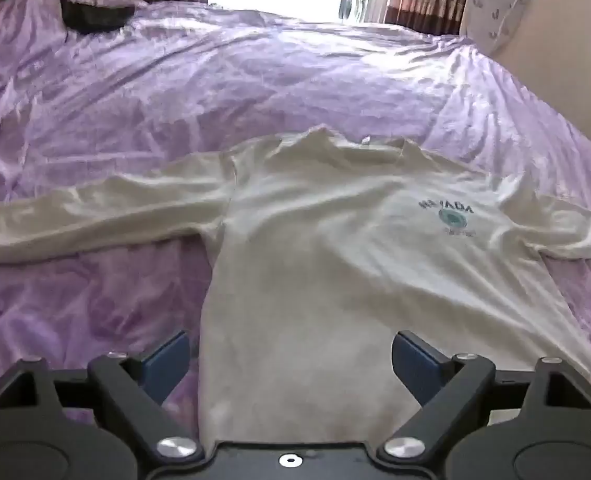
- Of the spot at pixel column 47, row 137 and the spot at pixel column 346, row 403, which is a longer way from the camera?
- the spot at pixel column 47, row 137
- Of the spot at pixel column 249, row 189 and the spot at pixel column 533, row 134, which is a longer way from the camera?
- the spot at pixel column 533, row 134
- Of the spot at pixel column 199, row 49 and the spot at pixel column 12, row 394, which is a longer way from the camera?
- the spot at pixel column 199, row 49
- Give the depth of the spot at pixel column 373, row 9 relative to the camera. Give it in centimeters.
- around 214.3 centimetres
